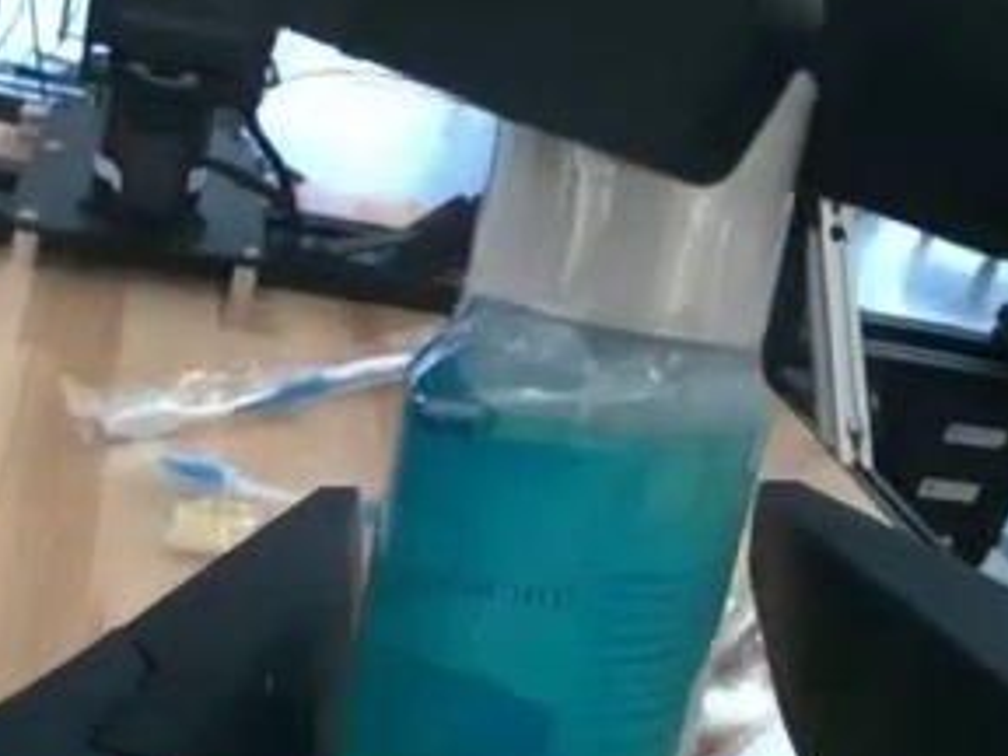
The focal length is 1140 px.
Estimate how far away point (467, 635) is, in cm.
8.4
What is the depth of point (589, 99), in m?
0.068
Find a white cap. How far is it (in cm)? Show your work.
Location: (635, 250)
Edge pixels: (497, 156), (784, 218)
Size in the image = sqrt((784 - 497)^2 + (218 - 156)^2) = 294 px
Physical size ≈ 2.2 cm
Depth = focal length * physical size / size in the image = 1140 * 2.2 / 294 = 8.5 cm
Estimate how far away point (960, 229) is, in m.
0.076
